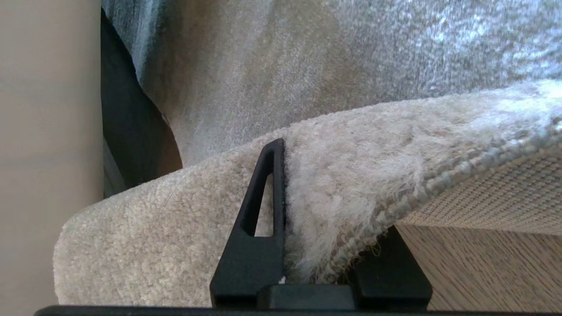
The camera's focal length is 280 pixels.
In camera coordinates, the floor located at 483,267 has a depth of 8.2 inches.
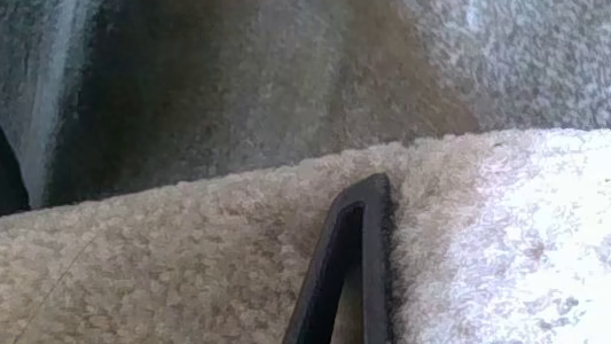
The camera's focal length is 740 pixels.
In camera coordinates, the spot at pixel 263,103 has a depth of 16.6 inches.
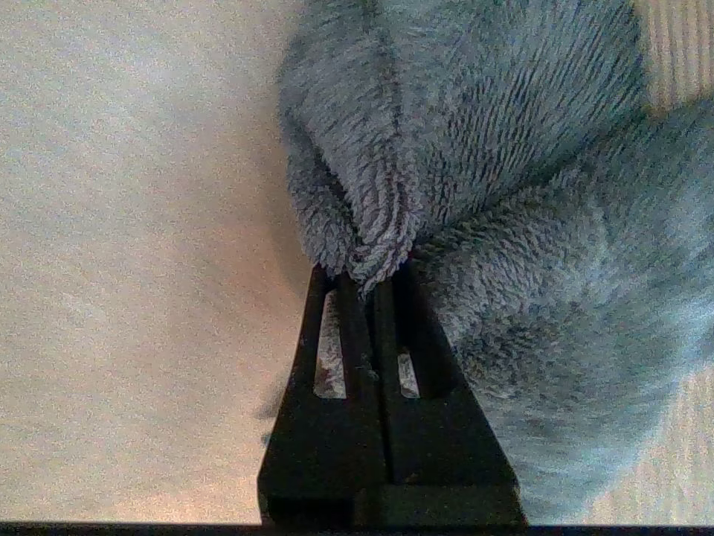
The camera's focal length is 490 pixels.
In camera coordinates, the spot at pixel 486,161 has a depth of 6.2 inches.
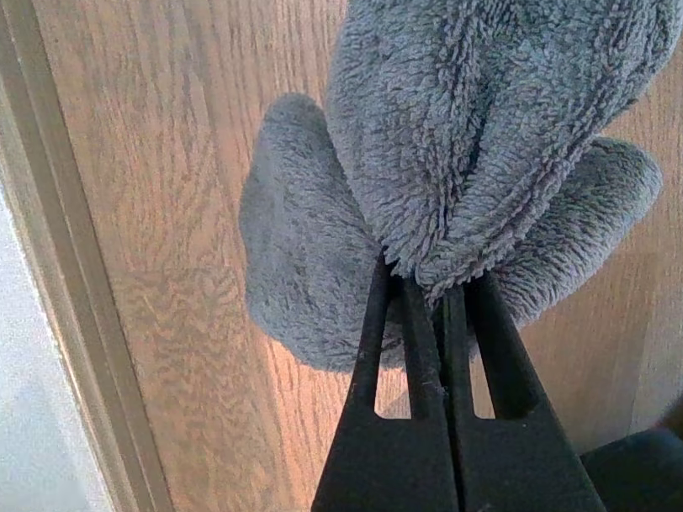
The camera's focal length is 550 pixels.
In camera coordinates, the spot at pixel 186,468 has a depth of 22.2 inches.
